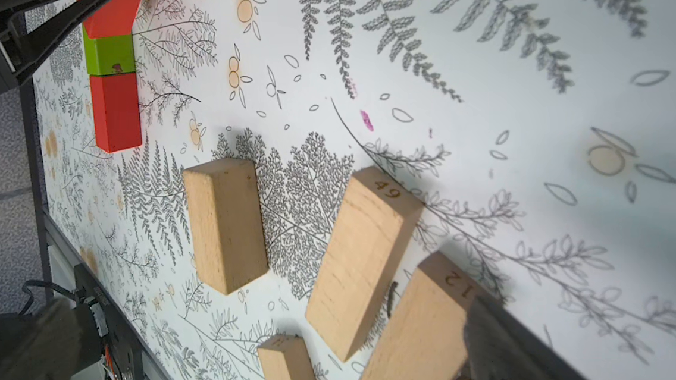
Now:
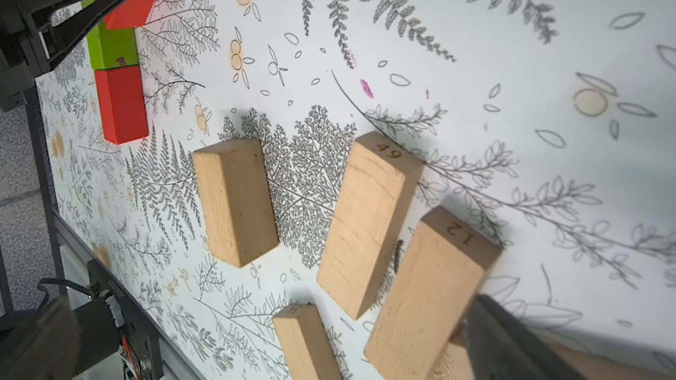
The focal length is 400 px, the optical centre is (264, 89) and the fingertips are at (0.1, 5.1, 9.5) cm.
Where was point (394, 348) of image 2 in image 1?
out of view
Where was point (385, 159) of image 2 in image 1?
[383, 199]
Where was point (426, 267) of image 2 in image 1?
[421, 317]
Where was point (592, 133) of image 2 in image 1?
[607, 193]
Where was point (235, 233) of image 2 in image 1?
[223, 258]
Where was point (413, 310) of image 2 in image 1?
[405, 360]
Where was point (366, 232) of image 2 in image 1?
[360, 272]
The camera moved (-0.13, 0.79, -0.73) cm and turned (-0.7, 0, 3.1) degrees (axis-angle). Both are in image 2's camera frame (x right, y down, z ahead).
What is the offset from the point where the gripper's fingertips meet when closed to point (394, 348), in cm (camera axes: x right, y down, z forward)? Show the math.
In image 1: out of view, so can't triangulate
Depth ≈ 16.2 cm
Right of the camera ≈ 5.2 cm
Down from the camera ≈ 9.8 cm
Offset = (right, down, depth) - fingertips = (5.2, 9.8, 16.2) - (0.1, 5.1, 9.5) = (5.1, 4.7, 6.7) cm
If I closed now, would that point be between the fingertips? no
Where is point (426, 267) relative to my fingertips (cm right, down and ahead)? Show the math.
In image 1: (421, 317)
Lens distortion: small
Corrected for the turn = (421, 317) rotated by (0.7, 0, -3.1) degrees = (432, 302)
Parallax in y = 302 - 267 = 35 px
Pixels from centre = 302 - 89 = 213 px
Depth = (focal length * move down - pixels from centre * move ahead) / parallax = (400 * 0.79 - 213 * (-0.73)) / 35 = (316 - (-155.49)) / 35 = 471.49 / 35 = 13.5 cm
Right of the camera ≈ 5.4 cm
Down from the camera ≈ 5.6 cm
Offset = (right, down, depth) - fingertips = (5.4, 5.6, 13.5) - (0.1, 5.1, 9.5) = (5.3, 0.5, 4.0) cm
If I closed now, would that point be between the fingertips? no
